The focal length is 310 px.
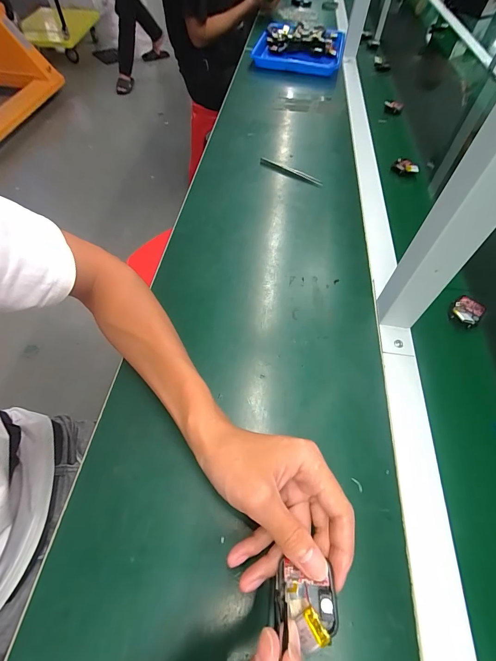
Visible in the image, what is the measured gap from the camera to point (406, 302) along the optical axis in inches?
14.10

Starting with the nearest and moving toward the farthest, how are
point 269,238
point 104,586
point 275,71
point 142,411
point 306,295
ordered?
point 104,586, point 142,411, point 306,295, point 269,238, point 275,71

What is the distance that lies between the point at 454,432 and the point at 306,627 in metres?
0.789

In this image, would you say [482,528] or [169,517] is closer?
[169,517]

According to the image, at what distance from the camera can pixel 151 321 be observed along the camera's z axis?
325mm

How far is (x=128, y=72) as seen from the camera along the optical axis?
7.170 ft

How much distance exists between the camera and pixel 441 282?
321 mm

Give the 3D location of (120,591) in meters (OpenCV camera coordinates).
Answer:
(-0.101, 0.207, 0.247)

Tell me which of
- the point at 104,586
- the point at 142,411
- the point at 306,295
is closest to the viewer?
the point at 104,586

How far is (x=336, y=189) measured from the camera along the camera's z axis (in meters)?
0.553

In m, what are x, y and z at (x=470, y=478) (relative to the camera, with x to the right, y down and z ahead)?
(0.556, 0.371, 0.779)

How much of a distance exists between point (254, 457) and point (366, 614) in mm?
156

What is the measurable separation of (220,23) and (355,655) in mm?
1598

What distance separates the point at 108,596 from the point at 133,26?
292.2 cm

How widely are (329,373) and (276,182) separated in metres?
0.373

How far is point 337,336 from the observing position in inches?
15.33

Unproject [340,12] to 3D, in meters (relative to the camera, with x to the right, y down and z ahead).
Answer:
(0.331, -1.133, 1.110)

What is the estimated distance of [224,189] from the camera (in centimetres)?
54.9

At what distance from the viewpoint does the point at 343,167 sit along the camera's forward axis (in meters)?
0.576

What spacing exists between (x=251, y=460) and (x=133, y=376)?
0.166m

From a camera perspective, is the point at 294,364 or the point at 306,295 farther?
the point at 306,295

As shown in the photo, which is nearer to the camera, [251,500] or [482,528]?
[251,500]

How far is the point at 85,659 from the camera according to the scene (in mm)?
228
